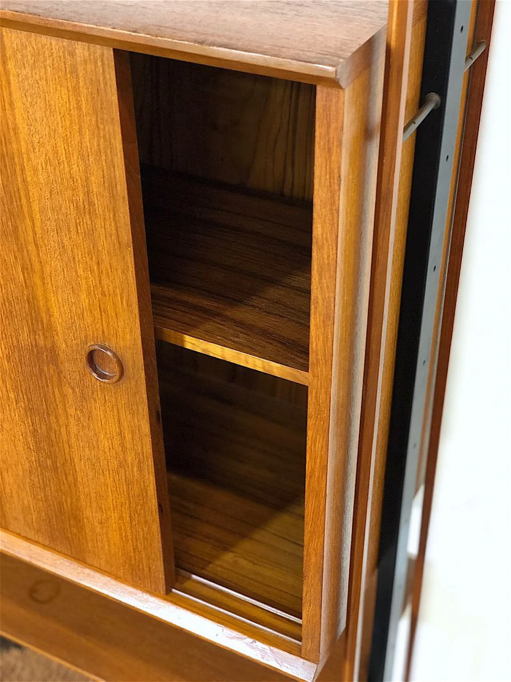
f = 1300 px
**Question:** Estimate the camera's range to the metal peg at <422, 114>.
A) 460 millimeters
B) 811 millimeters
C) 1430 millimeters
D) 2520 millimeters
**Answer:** B

